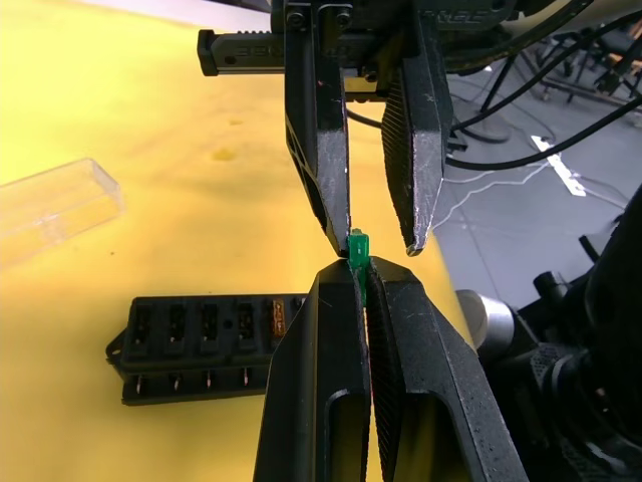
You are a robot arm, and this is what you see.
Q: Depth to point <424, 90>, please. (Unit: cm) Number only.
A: 10.4
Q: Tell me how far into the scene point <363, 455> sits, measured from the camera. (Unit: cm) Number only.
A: 6.1
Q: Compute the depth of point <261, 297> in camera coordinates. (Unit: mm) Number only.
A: 196
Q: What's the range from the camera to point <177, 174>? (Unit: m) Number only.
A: 0.289
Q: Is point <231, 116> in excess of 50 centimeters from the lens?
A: no
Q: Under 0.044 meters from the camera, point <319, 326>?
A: no
